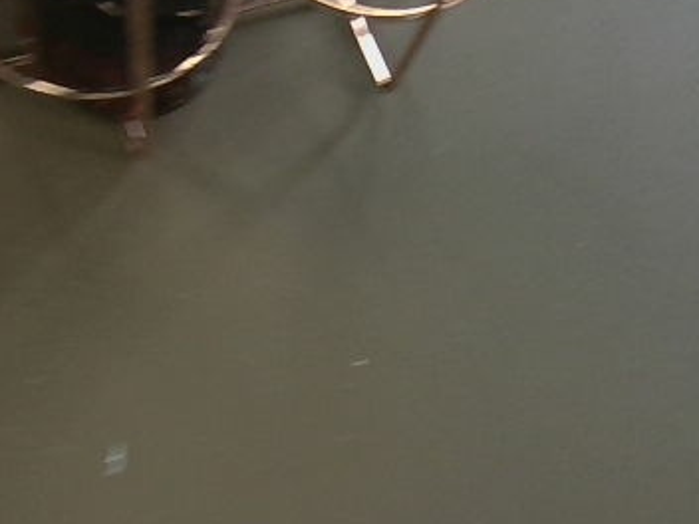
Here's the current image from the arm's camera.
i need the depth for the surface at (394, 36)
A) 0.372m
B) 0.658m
A
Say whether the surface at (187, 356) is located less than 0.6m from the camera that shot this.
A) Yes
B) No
A
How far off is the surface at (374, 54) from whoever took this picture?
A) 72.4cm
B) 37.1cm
B
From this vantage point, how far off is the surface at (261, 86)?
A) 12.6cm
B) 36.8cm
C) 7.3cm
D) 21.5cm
B
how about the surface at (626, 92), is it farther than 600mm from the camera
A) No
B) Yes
A
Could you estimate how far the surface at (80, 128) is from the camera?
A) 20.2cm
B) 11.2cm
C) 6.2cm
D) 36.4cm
D
